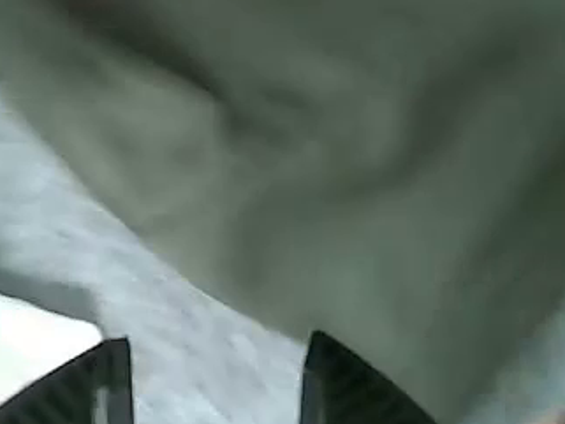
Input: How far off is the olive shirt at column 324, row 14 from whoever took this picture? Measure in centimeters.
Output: Approx. 18.8cm
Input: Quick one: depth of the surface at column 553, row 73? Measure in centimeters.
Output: Approx. 20.1cm
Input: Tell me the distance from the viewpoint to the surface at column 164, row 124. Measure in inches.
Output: Approx. 7.6in
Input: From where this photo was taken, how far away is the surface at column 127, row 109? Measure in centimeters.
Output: Approx. 19.0cm
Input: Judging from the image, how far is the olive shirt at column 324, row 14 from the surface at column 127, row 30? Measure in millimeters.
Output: Approx. 46mm
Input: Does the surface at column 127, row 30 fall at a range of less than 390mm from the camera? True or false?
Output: True
